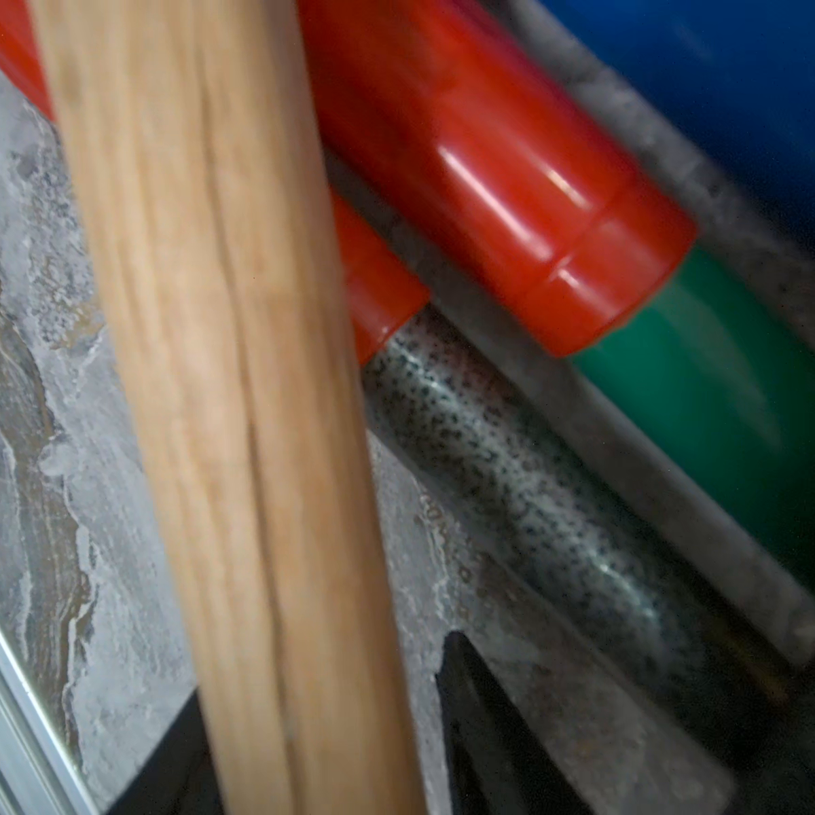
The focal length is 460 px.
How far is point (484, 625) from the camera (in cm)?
10.4
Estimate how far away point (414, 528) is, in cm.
10.3
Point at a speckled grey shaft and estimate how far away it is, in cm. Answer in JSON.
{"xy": [450, 414], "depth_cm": 6.7}
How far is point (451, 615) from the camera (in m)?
0.106
